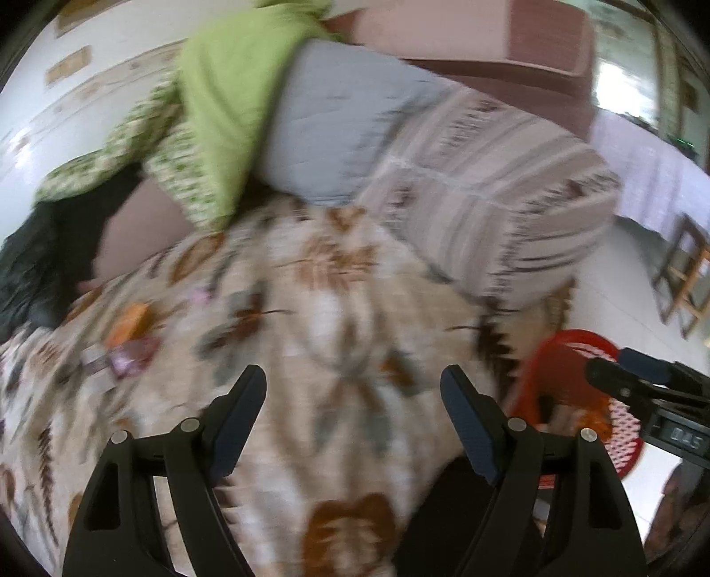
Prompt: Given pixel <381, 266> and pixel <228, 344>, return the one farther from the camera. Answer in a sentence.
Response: Of pixel <381, 266> and pixel <228, 344>, the one sitting further away is pixel <381, 266>.

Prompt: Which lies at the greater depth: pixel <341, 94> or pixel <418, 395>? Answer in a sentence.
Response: Between pixel <341, 94> and pixel <418, 395>, the object deeper in the scene is pixel <341, 94>.

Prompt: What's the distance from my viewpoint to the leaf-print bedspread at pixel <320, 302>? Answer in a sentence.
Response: Measured from the camera, the leaf-print bedspread at pixel <320, 302> is 14.0 in away.

